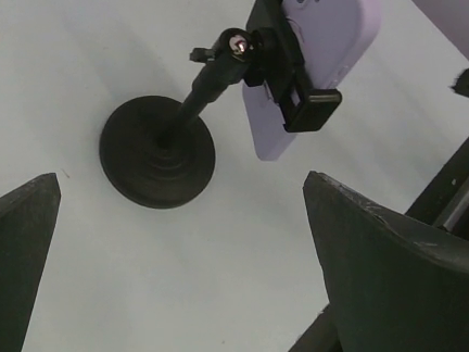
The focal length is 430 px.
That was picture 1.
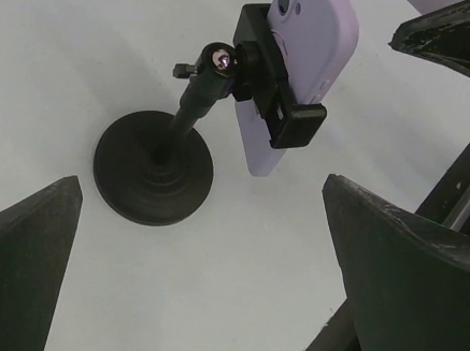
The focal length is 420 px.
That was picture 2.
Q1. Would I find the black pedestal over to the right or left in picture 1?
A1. Left.

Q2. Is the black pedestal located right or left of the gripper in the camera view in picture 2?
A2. Left.

